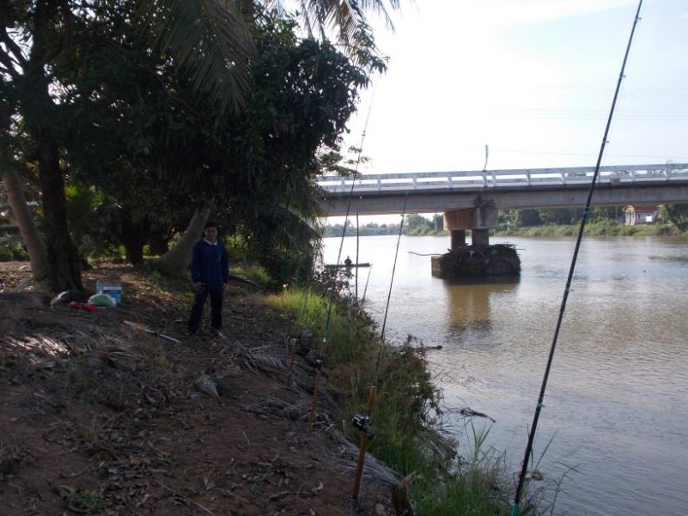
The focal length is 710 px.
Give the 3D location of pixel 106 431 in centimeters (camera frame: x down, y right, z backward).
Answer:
(120, -164, -486)

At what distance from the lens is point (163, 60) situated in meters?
9.12

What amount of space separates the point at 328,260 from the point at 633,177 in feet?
49.7

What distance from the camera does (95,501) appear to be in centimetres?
392

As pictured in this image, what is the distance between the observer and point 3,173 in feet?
29.1

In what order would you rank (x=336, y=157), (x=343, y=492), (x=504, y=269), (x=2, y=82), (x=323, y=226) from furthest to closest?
(x=504, y=269) > (x=336, y=157) > (x=323, y=226) > (x=2, y=82) > (x=343, y=492)

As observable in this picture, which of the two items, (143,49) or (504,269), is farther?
(504,269)

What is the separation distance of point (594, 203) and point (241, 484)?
1266 inches

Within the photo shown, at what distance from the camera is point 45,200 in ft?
30.8

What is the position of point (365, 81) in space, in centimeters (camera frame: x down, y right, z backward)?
(-242, 30, -972)

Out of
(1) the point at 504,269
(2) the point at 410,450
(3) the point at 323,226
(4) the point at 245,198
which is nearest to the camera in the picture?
(2) the point at 410,450

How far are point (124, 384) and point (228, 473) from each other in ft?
4.86

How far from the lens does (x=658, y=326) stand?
53.0ft

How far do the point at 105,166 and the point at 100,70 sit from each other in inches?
58.0

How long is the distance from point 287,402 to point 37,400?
2.35 metres

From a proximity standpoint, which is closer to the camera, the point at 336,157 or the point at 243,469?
the point at 243,469

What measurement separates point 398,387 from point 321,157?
24.9ft

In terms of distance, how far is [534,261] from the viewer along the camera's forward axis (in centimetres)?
4078

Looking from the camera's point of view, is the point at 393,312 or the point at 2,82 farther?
the point at 393,312

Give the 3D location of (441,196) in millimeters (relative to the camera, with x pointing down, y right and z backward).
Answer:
(-2735, 4347, -31324)

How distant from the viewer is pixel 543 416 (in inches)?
349

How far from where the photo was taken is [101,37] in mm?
9462

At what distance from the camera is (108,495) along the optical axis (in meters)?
4.07
